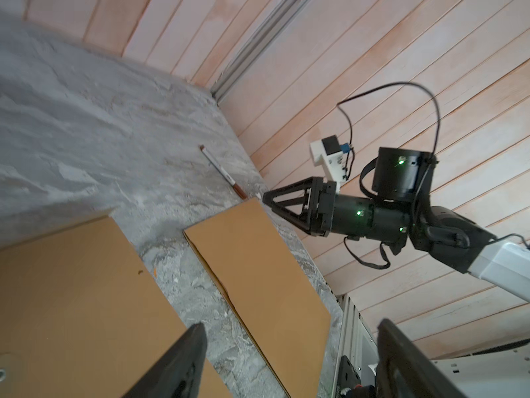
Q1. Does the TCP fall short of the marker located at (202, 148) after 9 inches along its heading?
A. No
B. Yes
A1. B.

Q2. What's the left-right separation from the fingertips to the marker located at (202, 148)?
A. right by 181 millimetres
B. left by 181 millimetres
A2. B.

